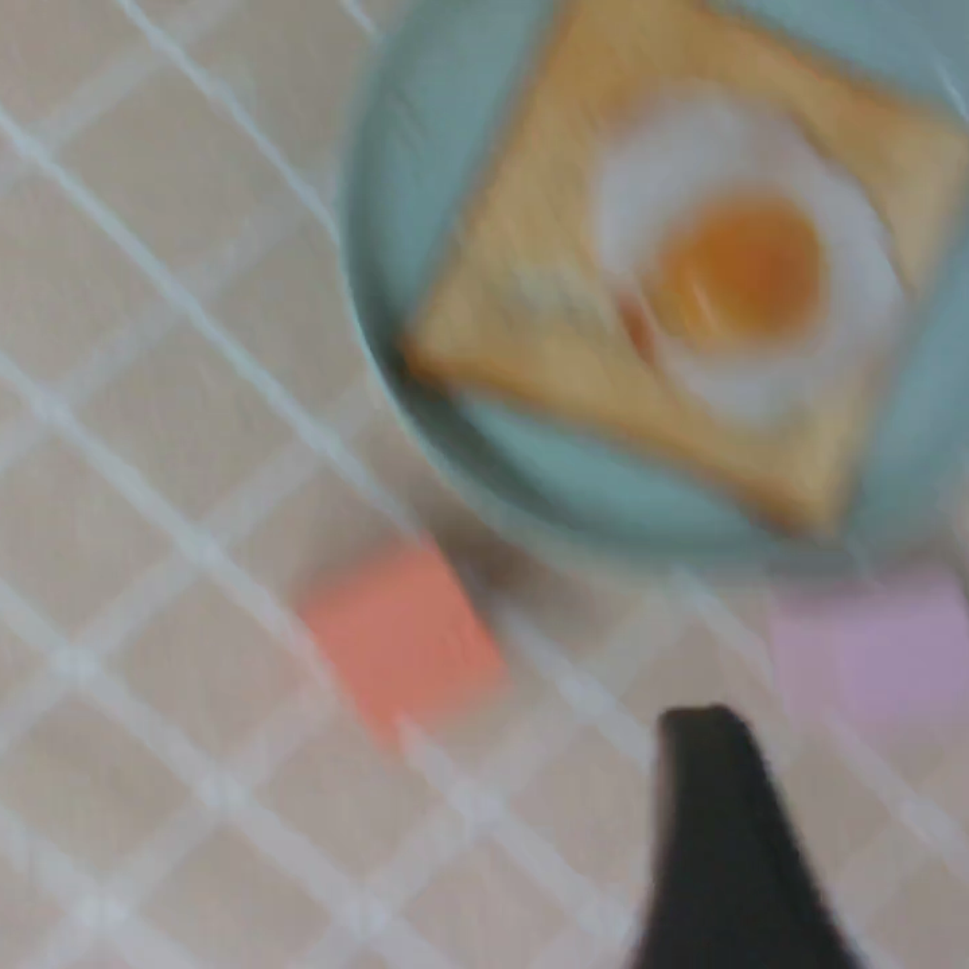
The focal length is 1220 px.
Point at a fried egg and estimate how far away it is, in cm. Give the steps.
Position in the image: (739, 230)
Edge pixels: (645, 103), (826, 388)
Size in pixels = sqrt((826 - 645)**2 + (388 - 103)**2) = 338 px
Physical size ~ 8.1 cm
Distance from the camera = focal length * physical size / size in pixels = 1220 * 8.1 / 338 = 29.2 cm
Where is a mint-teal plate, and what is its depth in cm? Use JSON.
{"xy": [565, 493], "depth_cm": 30.4}
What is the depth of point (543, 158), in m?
0.286
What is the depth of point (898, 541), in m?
0.327
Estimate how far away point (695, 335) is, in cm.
29.1
